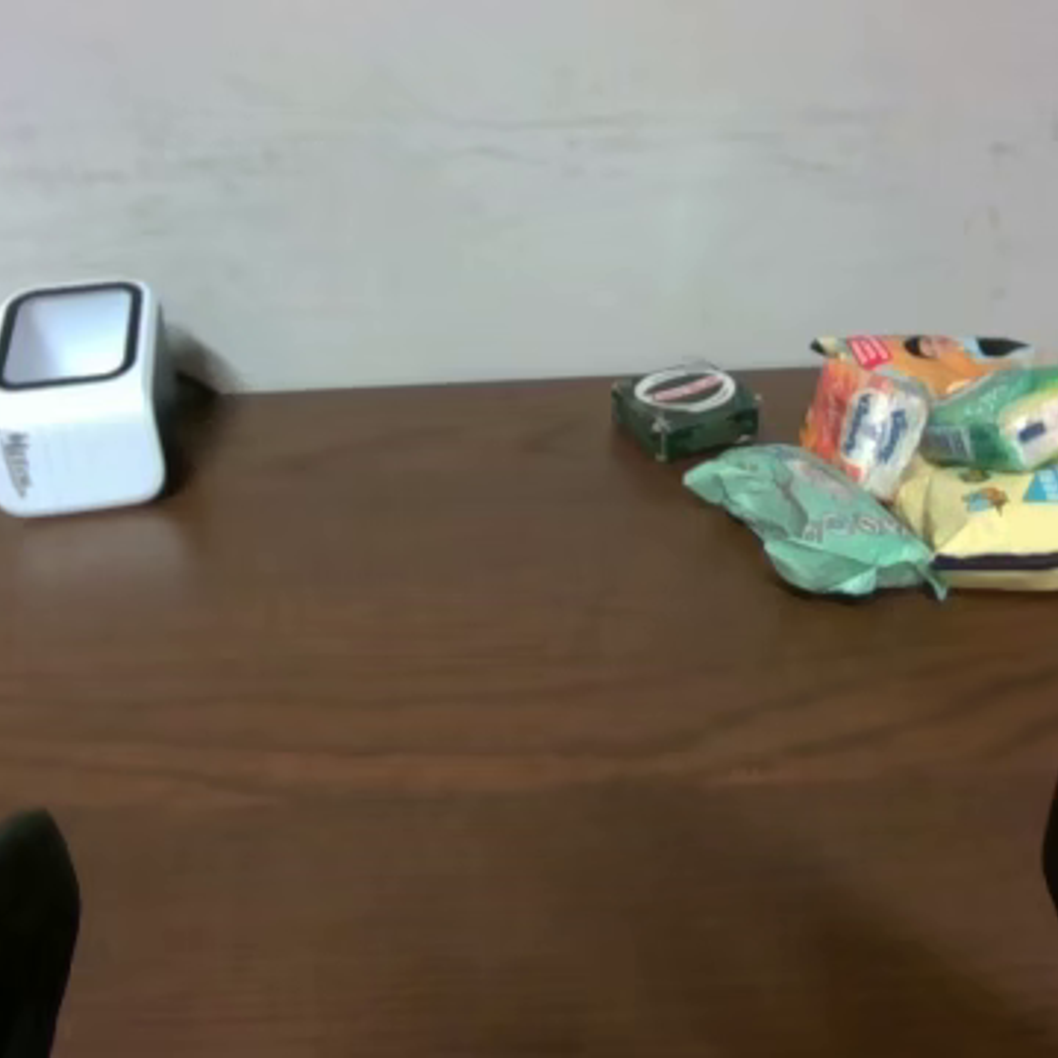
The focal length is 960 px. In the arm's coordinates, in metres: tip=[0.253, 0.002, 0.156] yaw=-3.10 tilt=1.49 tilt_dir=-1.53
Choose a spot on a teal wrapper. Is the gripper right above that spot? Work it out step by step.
Teal wrapper: pixel (806, 518)
Spot straight below the gripper: below the image
Error right in the image ≈ 0.110 m
Error up in the image ≈ 0.287 m
Image right, in the arm's axes = (cos(yaw), sin(yaw)) = (cos(-3.10), sin(-3.10)) = (-0.999, -0.042)
Image up, in the arm's axes = (-sin(yaw), cos(yaw)) = (0.042, -0.999)
Move = error right * image right + error up * image up = 0.110 * (-0.999, -0.042) + 0.287 * (0.042, -0.999) = (-0.098, -0.291) m
Goal = tip + move = (0.253, 0.002) + (-0.098, -0.291) = (0.155, -0.289) m
Distance to move = sqrt((-0.098)^2 + (-0.291)^2) = 0.307 m
Lined up (within 0.02 m)? 0.307 >= 0.02, so no
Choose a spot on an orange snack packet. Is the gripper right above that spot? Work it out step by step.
Orange snack packet: pixel (871, 427)
Spot straight below the gripper: below the image
Error right in the image ≈ 0.148 m
Error up in the image ≈ 0.332 m
Image right, in the arm's axes = (cos(yaw), sin(yaw)) = (cos(-3.10), sin(-3.10)) = (-0.999, -0.042)
Image up, in the arm's axes = (-sin(yaw), cos(yaw)) = (0.042, -0.999)
Move = error right * image right + error up * image up = 0.148 * (-0.999, -0.042) + 0.332 * (0.042, -0.999) = (-0.134, -0.338) m
Goal = tip + move = (0.253, 0.002) + (-0.134, -0.338) = (0.119, -0.336) m
Distance to move = sqrt((-0.134)^2 + (-0.338)^2) = 0.364 m
Lined up (within 0.02 m)? 0.364 >= 0.02, so no
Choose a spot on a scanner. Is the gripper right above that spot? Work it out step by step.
Scanner: pixel (74, 398)
Spot straight below the gripper: below the image
Error right in the image ≈ -0.224 m
Error up in the image ≈ 0.359 m
Image right, in the arm's axes = (cos(yaw), sin(yaw)) = (cos(-3.10), sin(-3.10)) = (-0.999, -0.042)
Image up, in the arm's axes = (-sin(yaw), cos(yaw)) = (0.042, -0.999)
Move = error right * image right + error up * image up = -0.224 * (-0.999, -0.042) + 0.359 * (0.042, -0.999) = (0.239, -0.349) m
Goal = tip + move = (0.253, 0.002) + (0.239, -0.349) = (0.492, -0.347) m
Distance to move = sqrt(0.239^2 + (-0.349)^2) = 0.423 m
Lined up (within 0.02 m)? 0.423 >= 0.02, so no
